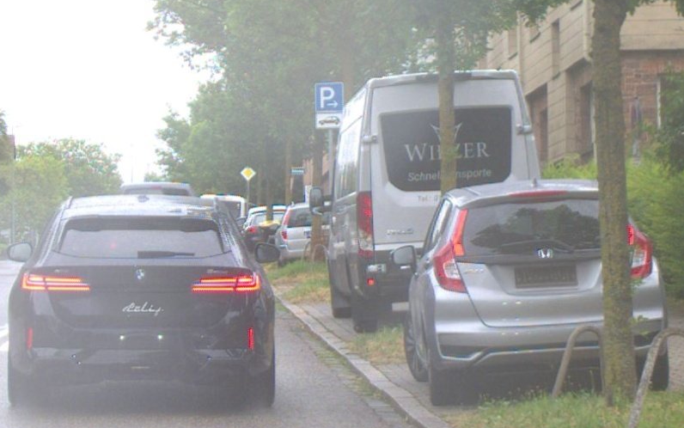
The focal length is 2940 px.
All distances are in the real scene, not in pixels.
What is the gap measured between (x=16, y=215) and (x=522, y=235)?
3516 mm

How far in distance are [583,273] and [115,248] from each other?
10.5ft

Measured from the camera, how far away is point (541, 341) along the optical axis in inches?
790

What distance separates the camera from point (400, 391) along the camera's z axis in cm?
2248

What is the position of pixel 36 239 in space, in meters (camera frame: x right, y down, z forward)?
(-2.04, 0.17, 19.65)

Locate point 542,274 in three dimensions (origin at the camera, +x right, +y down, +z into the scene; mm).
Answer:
(1365, 408, 20162)

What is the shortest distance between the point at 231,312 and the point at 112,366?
869mm

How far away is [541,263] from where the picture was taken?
20.1 m

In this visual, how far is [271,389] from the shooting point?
19.8m

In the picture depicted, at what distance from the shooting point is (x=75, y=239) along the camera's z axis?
19.7 metres

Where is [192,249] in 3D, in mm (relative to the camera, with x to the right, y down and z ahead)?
(-998, 239, 19752)

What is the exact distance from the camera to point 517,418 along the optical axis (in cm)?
1855

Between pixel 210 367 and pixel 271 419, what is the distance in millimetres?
547

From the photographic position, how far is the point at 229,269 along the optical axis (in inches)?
780

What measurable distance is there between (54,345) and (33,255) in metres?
2.84

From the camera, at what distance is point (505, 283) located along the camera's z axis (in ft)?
66.1

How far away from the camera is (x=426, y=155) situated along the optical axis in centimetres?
3010
